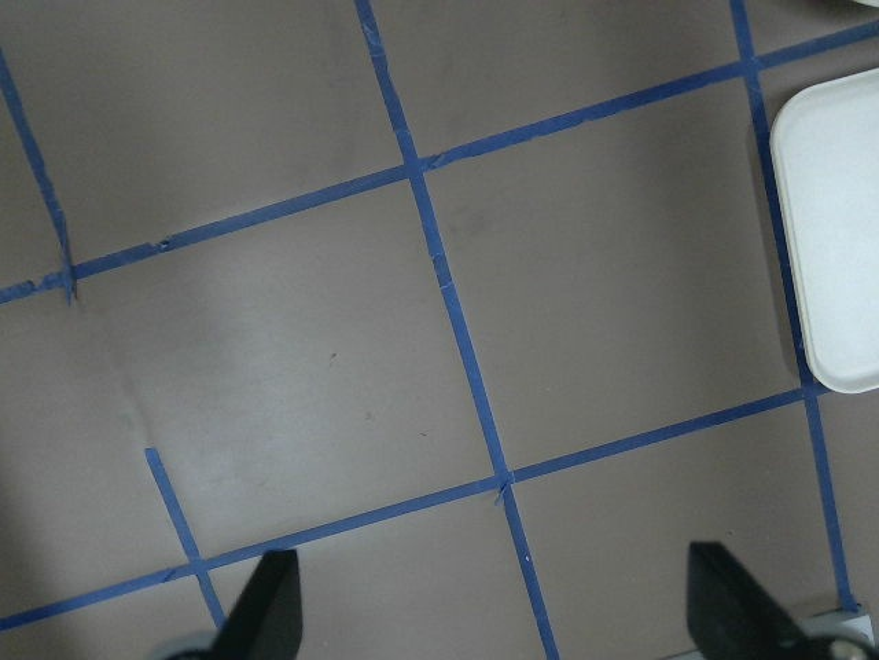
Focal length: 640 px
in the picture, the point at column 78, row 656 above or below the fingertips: Below.
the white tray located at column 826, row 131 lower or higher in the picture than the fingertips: Higher.
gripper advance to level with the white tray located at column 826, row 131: 30.0 centimeters.
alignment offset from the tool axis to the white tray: Right 25.2 centimeters, up 16.3 centimeters.
